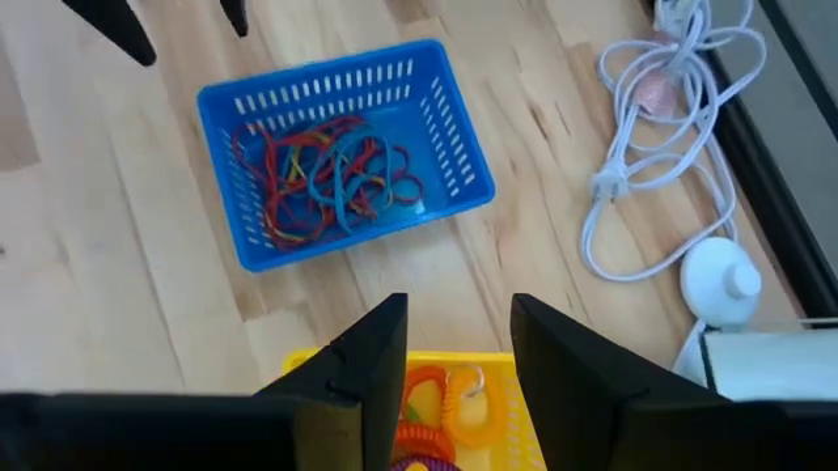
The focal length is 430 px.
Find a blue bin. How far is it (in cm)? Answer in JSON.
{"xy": [390, 84], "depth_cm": 29.4}
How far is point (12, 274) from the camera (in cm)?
26.3
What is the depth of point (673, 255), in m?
0.324
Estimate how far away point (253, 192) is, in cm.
27.7
